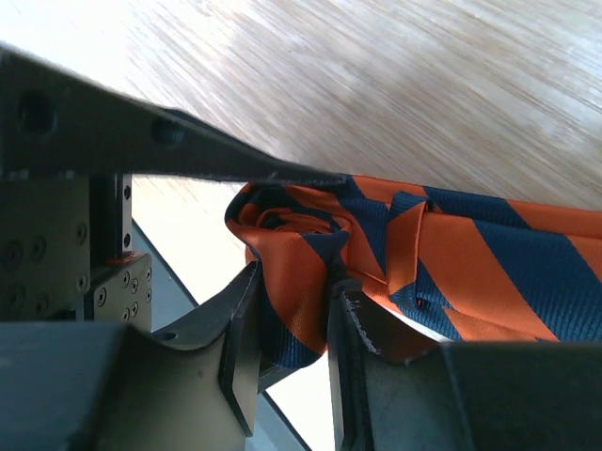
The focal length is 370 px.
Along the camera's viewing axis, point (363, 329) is 8.0 cm out.
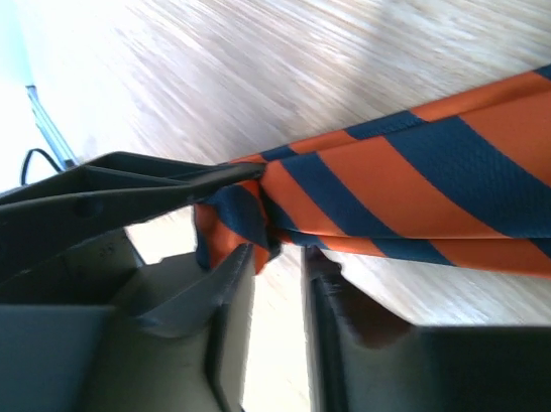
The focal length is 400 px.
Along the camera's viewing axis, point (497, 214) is 9.5 cm out.
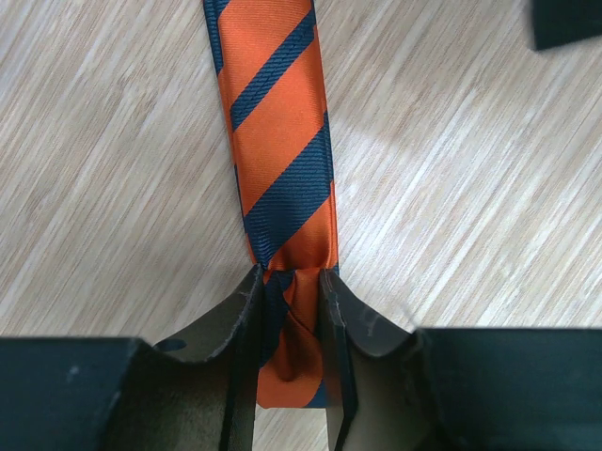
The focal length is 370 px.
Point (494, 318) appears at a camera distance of 16.5 cm.
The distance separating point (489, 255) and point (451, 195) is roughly 3.2 cm.
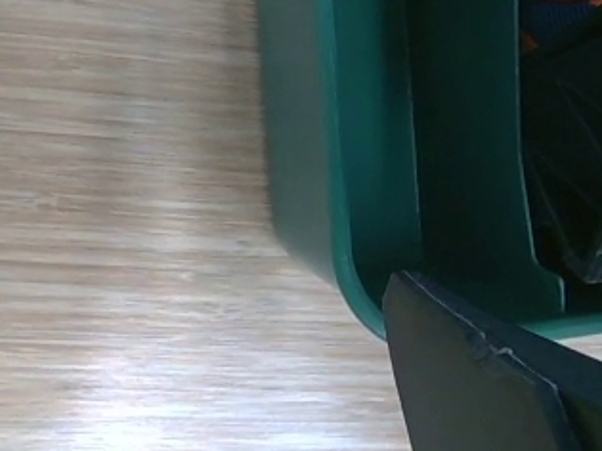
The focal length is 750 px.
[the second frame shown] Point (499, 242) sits 10.1 cm from the camera.
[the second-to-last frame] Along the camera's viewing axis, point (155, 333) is 15.3 cm out.
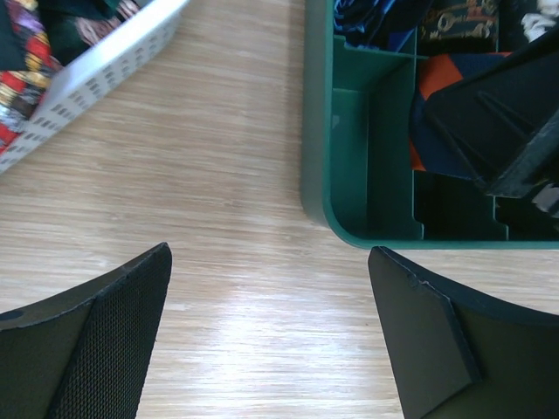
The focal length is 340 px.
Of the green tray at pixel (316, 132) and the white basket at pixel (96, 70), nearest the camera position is the white basket.
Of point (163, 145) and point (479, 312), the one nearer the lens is point (479, 312).
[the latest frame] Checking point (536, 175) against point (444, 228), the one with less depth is point (536, 175).
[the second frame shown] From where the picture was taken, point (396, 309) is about 15.3 cm away.
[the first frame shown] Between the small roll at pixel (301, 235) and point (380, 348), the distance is 5.7 cm.
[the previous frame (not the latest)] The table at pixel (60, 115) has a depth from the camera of 23.6 cm.
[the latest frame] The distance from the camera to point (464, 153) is 15.7 cm.
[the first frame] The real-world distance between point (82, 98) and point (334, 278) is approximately 8.4 cm.
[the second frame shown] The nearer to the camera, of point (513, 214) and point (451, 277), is point (513, 214).
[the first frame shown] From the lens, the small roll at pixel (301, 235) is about 11.6 cm away.
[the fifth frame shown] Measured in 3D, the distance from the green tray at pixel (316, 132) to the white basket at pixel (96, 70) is 12.1 cm.
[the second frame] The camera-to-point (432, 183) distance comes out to 10.7 cm.
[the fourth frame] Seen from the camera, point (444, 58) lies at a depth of 24.8 cm.
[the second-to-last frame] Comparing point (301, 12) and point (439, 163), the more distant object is point (439, 163).
